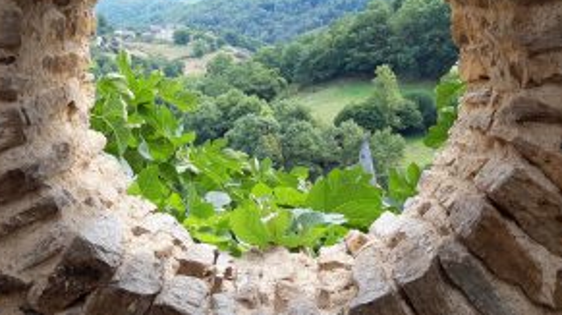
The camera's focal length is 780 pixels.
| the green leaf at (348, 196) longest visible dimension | 0.20 m |
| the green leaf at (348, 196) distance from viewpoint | 2.19 m |
